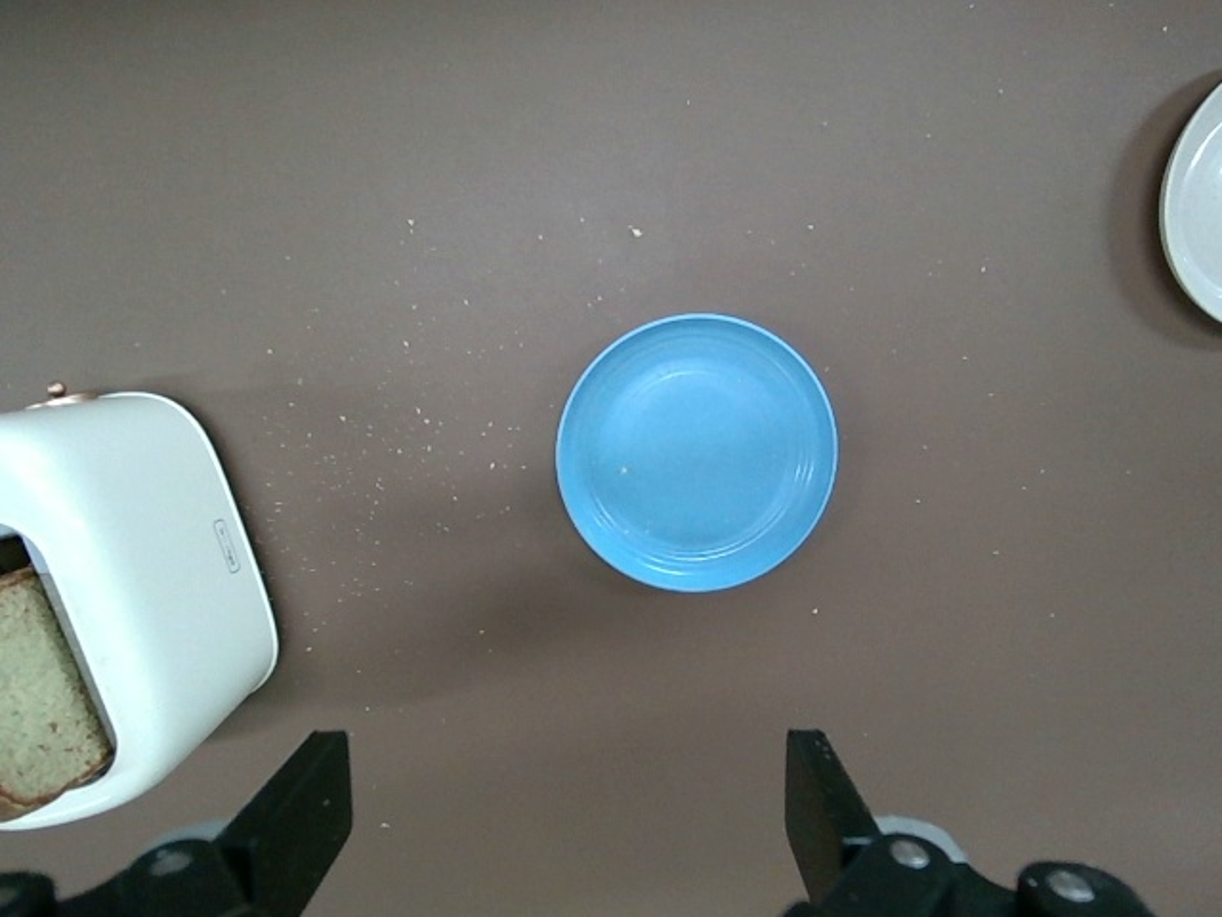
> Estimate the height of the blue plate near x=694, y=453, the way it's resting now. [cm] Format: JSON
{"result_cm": 1.9}
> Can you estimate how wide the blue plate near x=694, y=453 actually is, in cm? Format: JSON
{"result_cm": 19.8}
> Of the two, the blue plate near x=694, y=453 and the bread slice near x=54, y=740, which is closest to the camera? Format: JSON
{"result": "bread slice"}
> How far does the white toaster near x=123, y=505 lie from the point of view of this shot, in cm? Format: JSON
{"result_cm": 40.5}
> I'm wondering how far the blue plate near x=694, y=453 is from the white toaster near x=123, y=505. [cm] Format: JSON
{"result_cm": 35.4}
